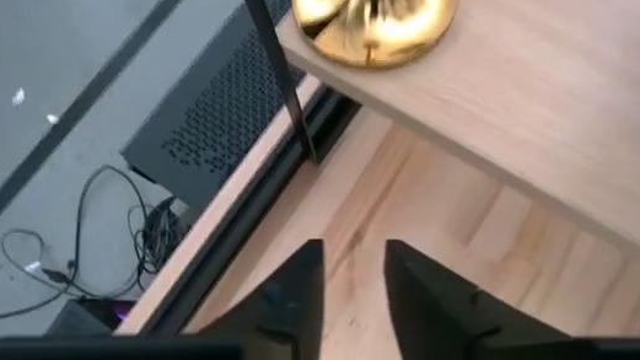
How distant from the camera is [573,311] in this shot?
0.847 ft

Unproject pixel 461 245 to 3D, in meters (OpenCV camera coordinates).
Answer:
(0.101, 0.047, 0.284)

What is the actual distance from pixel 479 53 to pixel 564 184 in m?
0.058

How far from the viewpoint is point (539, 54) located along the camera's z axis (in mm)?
152

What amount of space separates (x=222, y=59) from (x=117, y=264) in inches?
35.02

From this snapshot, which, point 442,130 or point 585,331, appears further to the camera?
point 585,331

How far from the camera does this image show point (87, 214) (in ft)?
4.037

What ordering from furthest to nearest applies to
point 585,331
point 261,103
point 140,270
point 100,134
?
point 100,134 > point 140,270 > point 261,103 > point 585,331

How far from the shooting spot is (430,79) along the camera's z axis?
0.503ft

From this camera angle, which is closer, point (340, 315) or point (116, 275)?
point (340, 315)

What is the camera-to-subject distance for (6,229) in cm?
124.0

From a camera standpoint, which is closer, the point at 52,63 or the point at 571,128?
the point at 571,128

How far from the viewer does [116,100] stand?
4.422ft

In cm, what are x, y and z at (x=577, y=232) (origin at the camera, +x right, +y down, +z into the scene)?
(18.1, 3.7, 27.6)

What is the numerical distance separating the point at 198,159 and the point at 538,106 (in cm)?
42.6

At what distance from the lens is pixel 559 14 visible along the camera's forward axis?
6.14 inches

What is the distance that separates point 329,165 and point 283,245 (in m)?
0.072

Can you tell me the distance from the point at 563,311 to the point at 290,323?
266 mm

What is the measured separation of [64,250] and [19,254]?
0.493 ft

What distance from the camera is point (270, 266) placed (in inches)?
11.19

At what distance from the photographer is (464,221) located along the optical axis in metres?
0.289

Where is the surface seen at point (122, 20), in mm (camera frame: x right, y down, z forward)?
(-718, -580, 1451)

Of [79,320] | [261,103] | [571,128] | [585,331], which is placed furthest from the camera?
[79,320]
